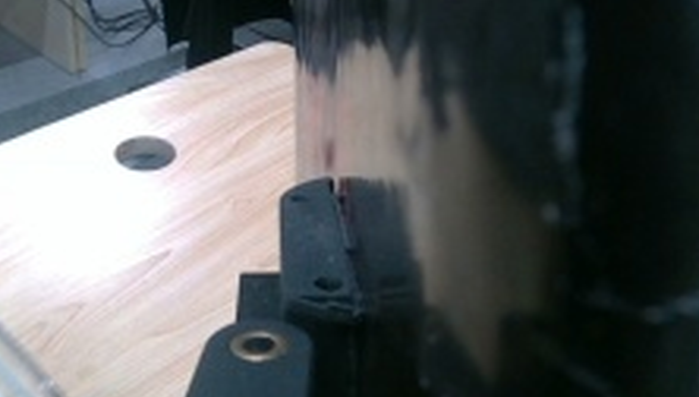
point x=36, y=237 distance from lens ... 448 millimetres
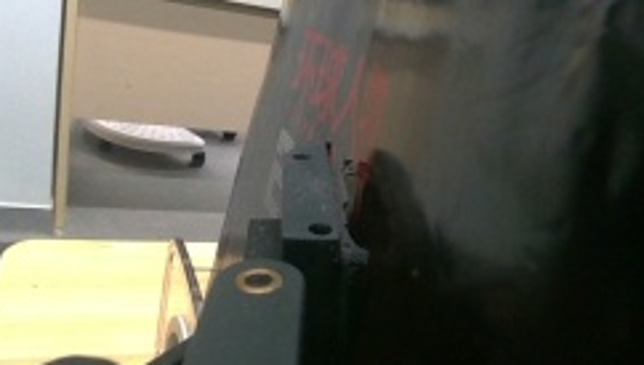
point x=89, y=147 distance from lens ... 1981 millimetres
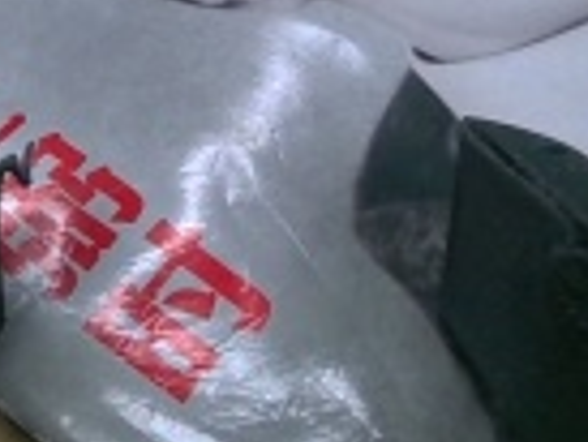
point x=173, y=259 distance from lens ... 108 millimetres
